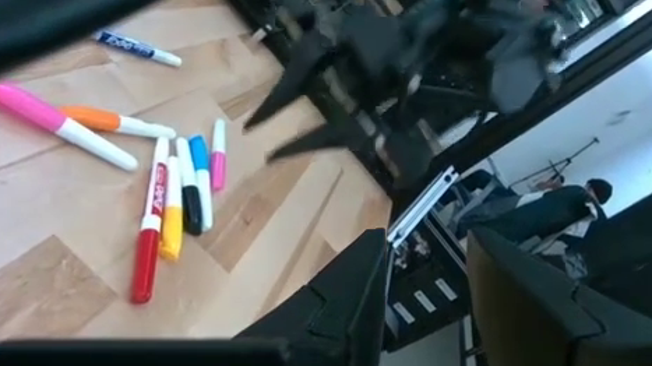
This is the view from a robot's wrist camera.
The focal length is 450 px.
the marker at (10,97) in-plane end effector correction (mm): left: 222, then up: 9
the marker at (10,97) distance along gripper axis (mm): 152
